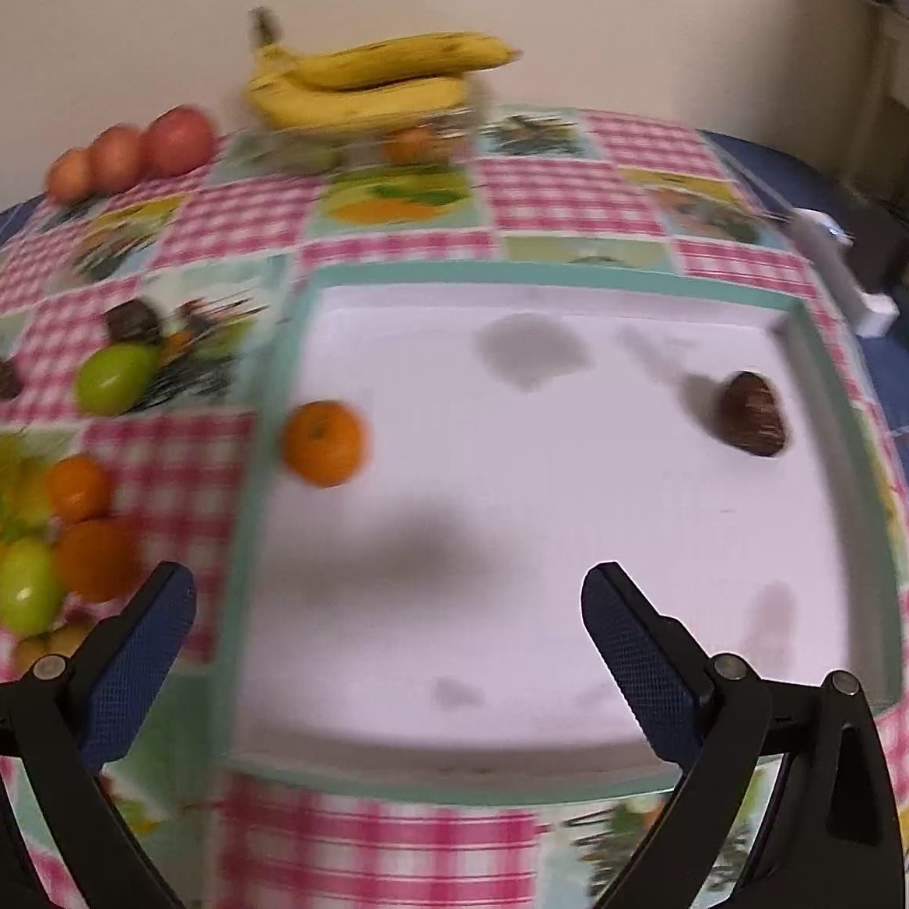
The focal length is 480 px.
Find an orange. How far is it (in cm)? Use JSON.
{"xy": [324, 440], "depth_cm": 18.5}
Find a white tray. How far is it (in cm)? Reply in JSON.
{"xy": [407, 647], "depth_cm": 16.8}
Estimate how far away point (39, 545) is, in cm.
17.9
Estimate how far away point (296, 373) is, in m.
0.22
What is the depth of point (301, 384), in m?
0.23
